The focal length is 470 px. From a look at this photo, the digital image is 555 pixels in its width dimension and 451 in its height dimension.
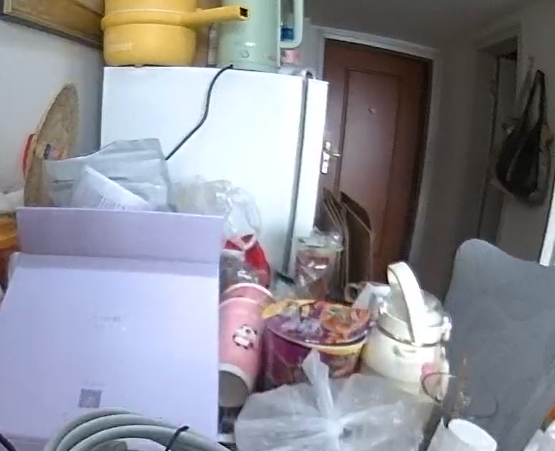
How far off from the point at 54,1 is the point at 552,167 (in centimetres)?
186.8

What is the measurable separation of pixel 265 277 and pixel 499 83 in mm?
2759

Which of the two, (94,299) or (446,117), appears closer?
(94,299)

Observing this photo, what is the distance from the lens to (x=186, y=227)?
49.2cm

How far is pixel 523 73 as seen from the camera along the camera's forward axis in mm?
2165

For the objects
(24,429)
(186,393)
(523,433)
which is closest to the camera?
(24,429)

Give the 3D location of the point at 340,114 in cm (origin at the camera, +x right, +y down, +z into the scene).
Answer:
(54.5, -93.2, 389.2)

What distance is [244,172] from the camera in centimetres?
105.3

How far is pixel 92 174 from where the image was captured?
609 mm

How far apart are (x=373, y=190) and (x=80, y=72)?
316.2 centimetres

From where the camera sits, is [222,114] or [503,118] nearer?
[222,114]

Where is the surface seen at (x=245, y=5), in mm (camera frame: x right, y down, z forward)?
(-45, -510, 1013)

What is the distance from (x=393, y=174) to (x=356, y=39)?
1148mm

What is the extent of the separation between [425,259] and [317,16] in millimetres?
2029

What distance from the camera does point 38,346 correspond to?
383 millimetres

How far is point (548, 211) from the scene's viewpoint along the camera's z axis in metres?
1.740

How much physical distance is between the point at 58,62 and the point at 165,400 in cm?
87.1

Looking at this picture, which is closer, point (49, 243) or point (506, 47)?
point (49, 243)

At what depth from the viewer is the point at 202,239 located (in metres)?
0.499

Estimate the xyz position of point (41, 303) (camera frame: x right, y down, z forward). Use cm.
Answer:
(-23.2, 7.2, 42.1)

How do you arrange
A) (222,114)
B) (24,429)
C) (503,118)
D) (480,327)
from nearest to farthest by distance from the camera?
(24,429) → (480,327) → (222,114) → (503,118)

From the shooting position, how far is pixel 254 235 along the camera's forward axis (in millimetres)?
851

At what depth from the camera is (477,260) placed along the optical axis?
2.836 ft
